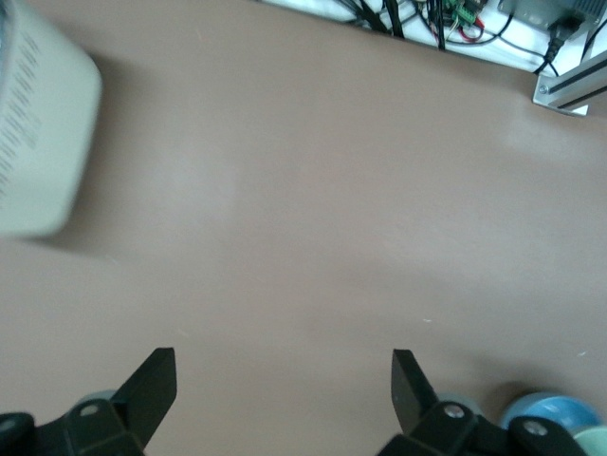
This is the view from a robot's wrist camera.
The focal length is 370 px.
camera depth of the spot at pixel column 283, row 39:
50.5 cm
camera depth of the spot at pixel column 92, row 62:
46.5 cm
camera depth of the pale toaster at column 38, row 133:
38.0 cm
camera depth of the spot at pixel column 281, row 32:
50.5 cm
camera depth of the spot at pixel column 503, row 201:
52.1 cm
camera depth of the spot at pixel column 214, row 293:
50.5 cm
